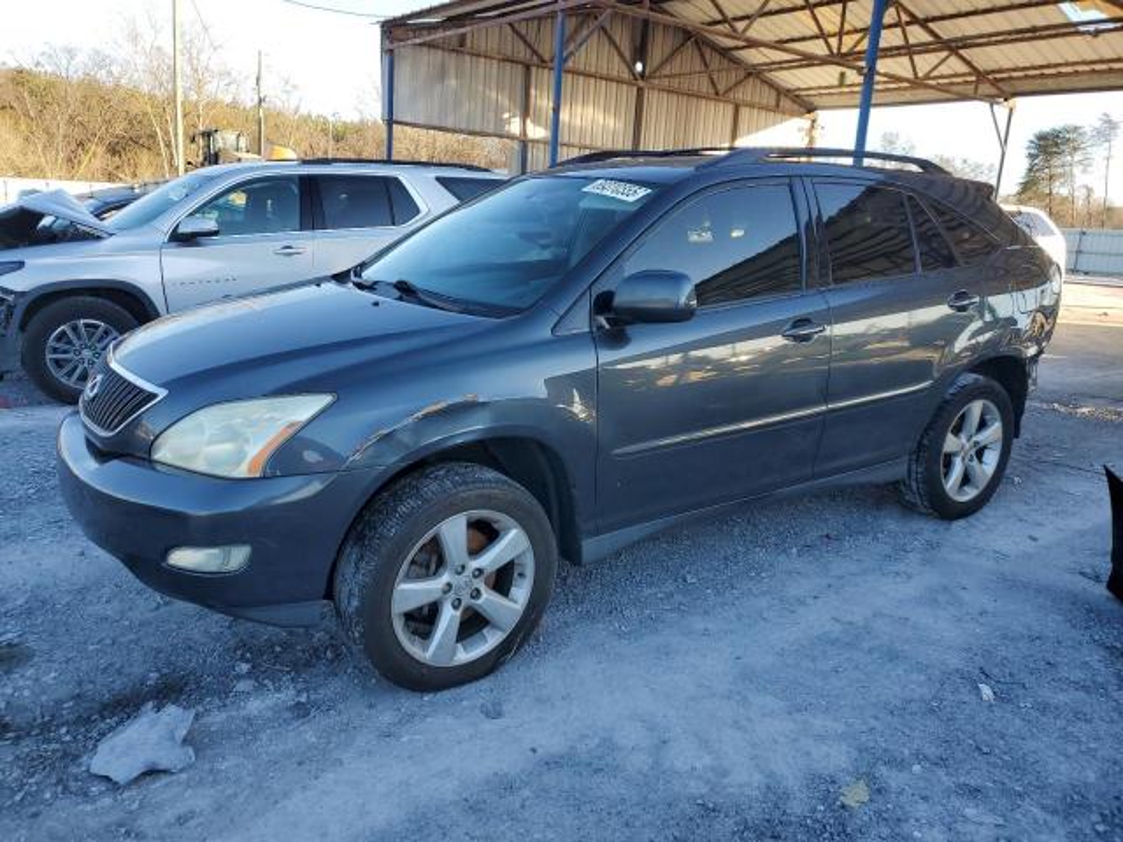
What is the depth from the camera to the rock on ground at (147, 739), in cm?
248.6
